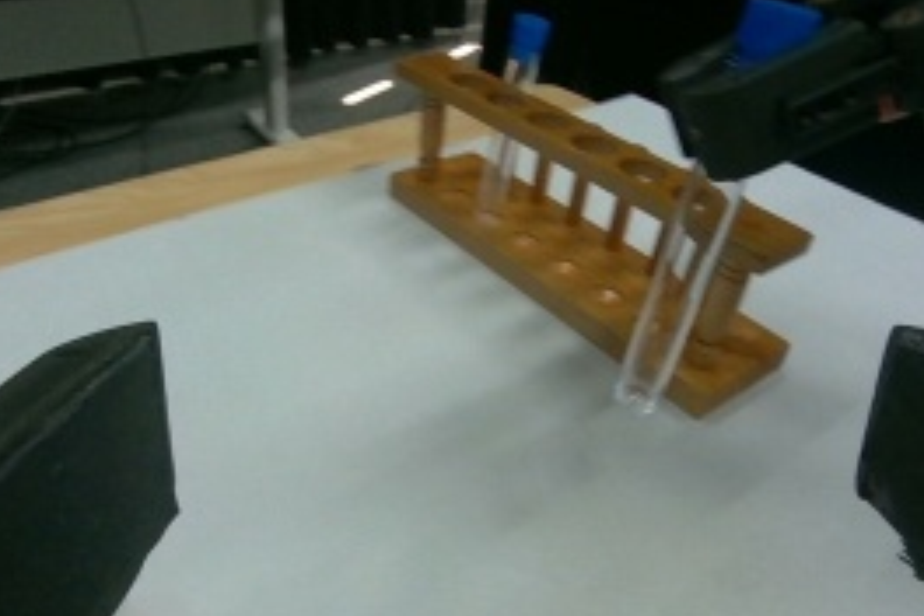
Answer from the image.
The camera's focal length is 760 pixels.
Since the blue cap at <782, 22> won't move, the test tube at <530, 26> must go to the right in the image to meet it.
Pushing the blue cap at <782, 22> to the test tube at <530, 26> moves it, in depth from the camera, farther
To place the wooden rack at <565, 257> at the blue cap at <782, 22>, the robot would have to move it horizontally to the right in the image.
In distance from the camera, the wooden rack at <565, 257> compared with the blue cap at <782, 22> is farther.
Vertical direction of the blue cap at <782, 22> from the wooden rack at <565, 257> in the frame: up
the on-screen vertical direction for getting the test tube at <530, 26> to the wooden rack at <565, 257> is down
